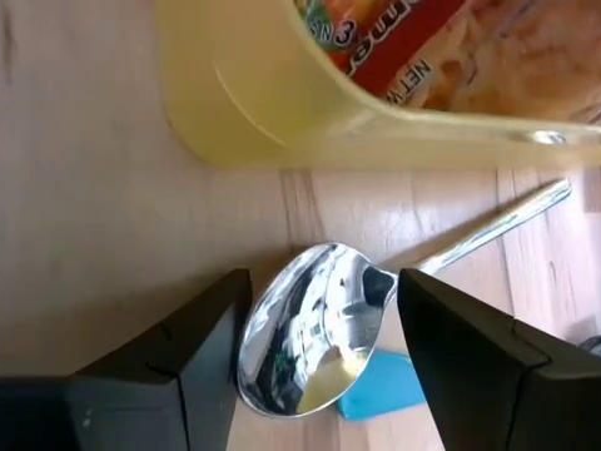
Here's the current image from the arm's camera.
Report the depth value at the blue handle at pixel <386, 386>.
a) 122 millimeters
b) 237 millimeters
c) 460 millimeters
a) 122 millimeters
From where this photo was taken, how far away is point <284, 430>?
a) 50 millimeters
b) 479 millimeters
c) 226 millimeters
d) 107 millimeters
d) 107 millimeters
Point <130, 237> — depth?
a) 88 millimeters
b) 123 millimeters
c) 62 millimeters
a) 88 millimeters
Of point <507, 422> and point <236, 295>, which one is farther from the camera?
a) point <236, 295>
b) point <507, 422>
a) point <236, 295>
